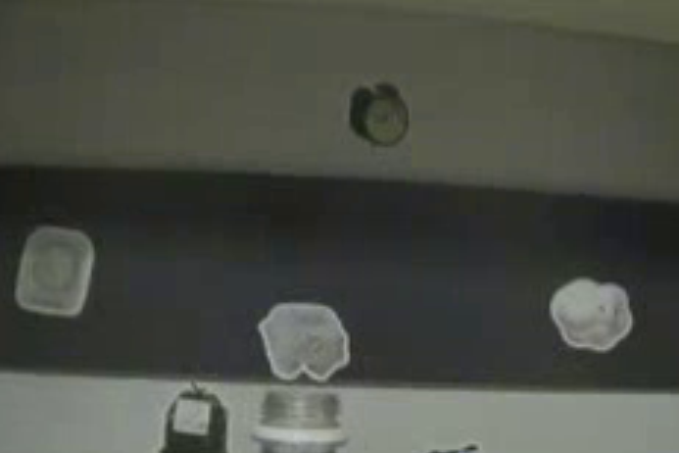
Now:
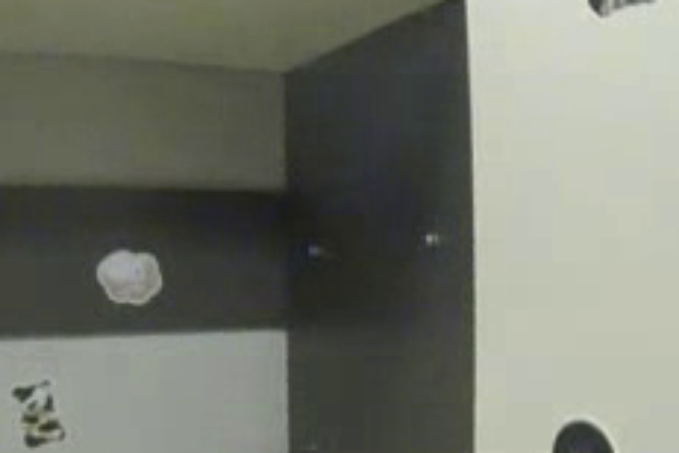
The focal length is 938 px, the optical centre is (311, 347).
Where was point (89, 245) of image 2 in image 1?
[538, 270]
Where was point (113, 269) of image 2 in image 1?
[570, 303]
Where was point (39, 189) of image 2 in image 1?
[471, 192]
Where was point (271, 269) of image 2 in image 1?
out of view
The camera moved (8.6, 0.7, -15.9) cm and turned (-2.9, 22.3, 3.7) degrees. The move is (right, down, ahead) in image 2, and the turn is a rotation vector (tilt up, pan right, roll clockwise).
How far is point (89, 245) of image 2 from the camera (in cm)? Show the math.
In image 1: (538, 270)
Lens distortion: too large to triangulate
Estimated depth ≈ 66.2 cm
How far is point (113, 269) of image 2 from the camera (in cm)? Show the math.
In image 1: (570, 303)
Lens distortion: too large to triangulate
Estimated depth ≈ 67.1 cm
